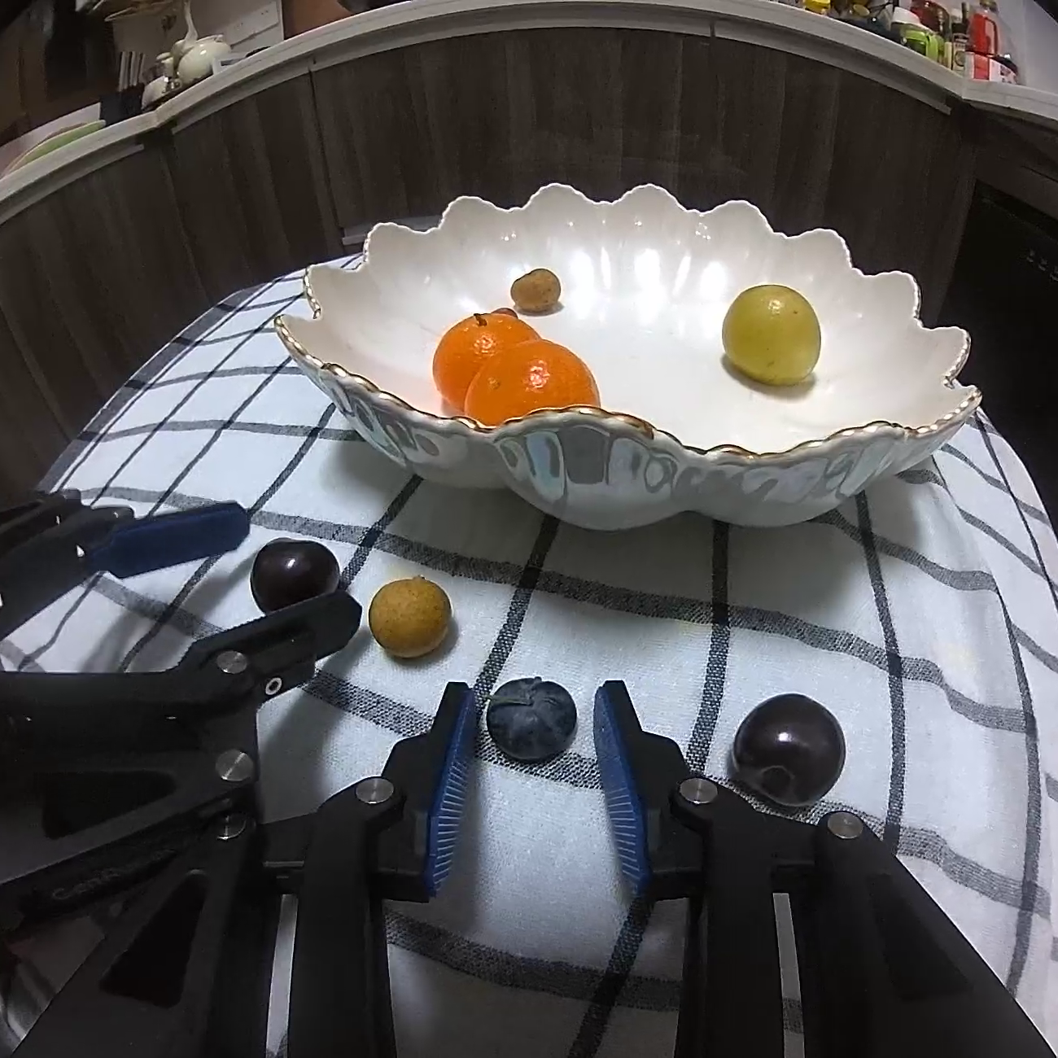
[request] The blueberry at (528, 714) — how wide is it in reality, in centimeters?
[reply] 2.2 centimeters
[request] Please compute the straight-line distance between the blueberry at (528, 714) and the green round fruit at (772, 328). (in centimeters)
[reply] 18.4 centimeters
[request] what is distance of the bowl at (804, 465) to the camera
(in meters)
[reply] 0.094 meters
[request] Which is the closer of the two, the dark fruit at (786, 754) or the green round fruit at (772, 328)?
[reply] the dark fruit
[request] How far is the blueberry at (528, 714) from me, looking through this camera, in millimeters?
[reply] 115 millimeters
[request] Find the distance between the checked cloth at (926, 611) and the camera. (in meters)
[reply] 0.132 meters
